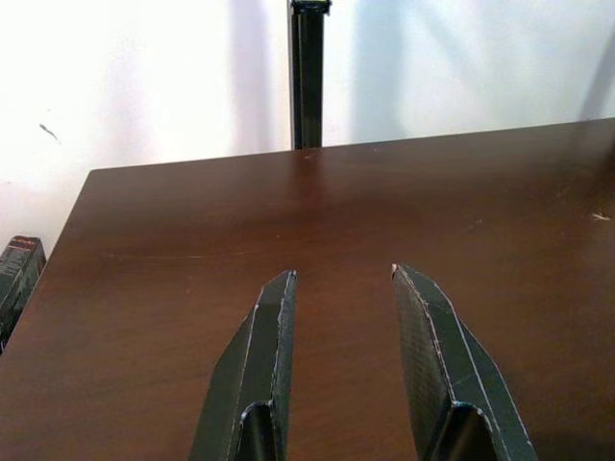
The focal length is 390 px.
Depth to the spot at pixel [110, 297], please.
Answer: 32.7 centimetres
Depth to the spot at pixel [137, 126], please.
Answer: 77.7 centimetres
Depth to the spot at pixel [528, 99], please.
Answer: 99.6 centimetres
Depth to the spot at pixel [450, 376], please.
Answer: 7.0 centimetres
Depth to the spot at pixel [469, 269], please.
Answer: 35.3 centimetres
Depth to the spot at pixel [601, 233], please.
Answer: 39.6 centimetres
